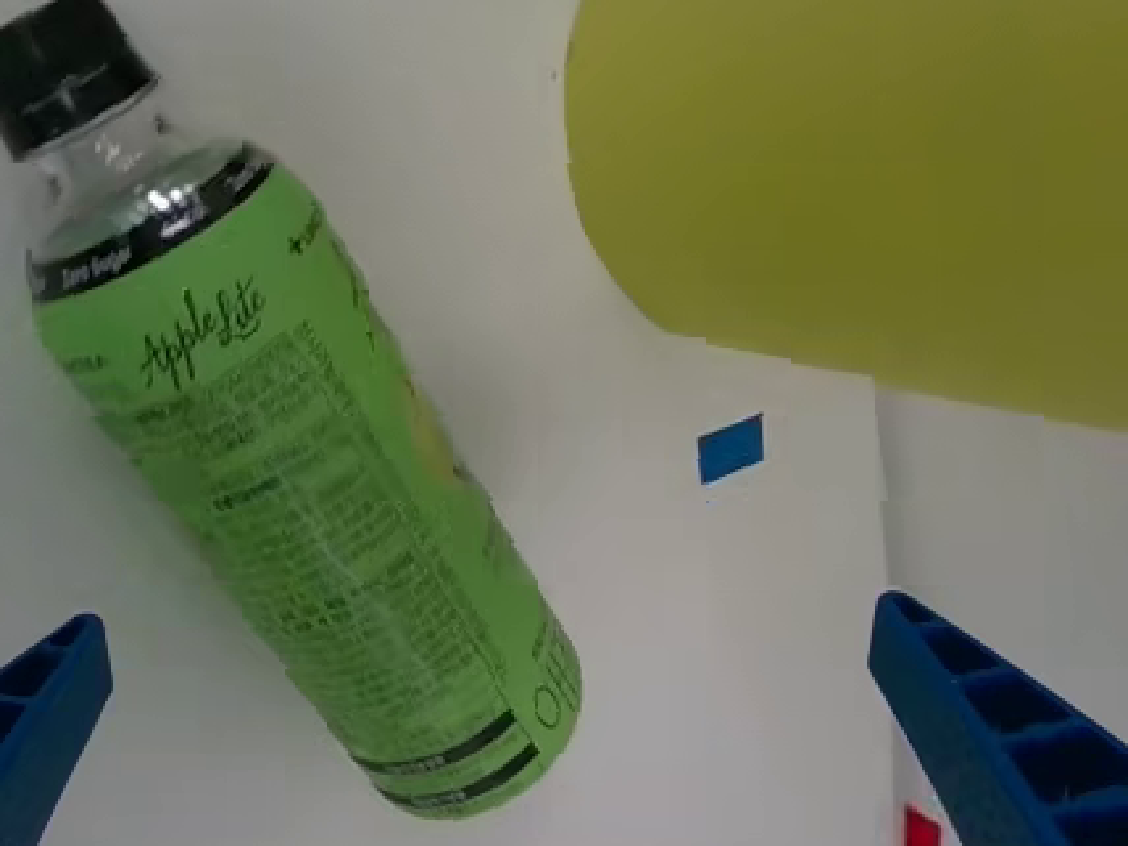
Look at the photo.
- what length is the green-labelled plastic bottle
Answer in centimeters. Just the number.
= 20.2
- Not the length, the width: how wide is the green-labelled plastic bottle (centimeters)? Just the number.
= 5.9
- Judging from the image, how far is the green-labelled plastic bottle seen at x=299, y=491 from the light green bin seen at x=921, y=151 (centimeters)? Just the number.
= 15.1
- If I'm looking through this camera, how far away is the green-labelled plastic bottle (centimeters)? Just the number.
= 20.8
